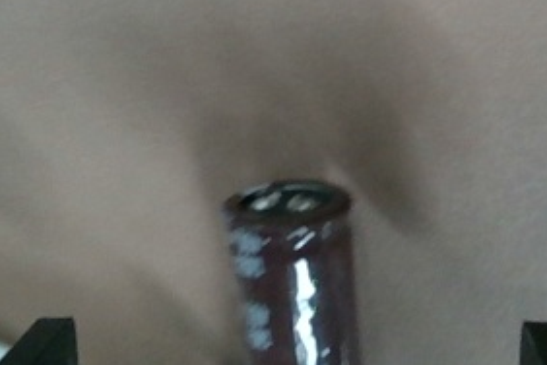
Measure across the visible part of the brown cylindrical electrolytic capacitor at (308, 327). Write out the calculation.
Real size ≈ 2.5 cm
Endpoints: (244, 332), (356, 324)
Size in the image = √((356 - 244)² + (332 - 324)²) = 112 px
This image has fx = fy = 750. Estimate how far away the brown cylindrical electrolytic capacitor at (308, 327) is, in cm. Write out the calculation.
Depth = focal length · real size / size in the image = 750 · 2.5 / 112 = 16.7 cm
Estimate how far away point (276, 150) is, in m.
0.184
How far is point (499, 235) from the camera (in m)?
0.189
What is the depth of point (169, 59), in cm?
17.9
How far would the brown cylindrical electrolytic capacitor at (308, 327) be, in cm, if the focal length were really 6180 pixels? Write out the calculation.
Depth = focal length · real size / size in the image = 6180 · 2.5 / 112 = 137.9 cm
